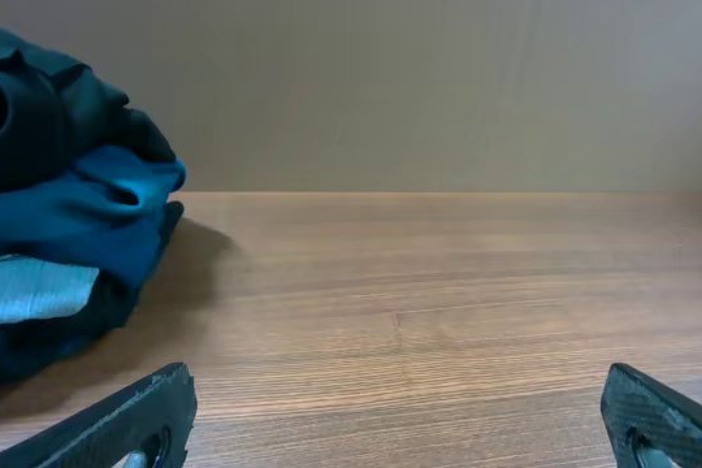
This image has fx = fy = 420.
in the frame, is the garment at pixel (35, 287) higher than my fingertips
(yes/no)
Yes.

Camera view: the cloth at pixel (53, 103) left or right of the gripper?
Left.

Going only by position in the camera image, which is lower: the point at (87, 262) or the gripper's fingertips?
The gripper's fingertips.

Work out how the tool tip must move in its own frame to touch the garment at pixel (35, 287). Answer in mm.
Left 238 mm, down 78 mm, forward 157 mm.

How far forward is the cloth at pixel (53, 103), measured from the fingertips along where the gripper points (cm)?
About 22.2 cm.

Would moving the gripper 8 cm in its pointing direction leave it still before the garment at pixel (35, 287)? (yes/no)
Yes.

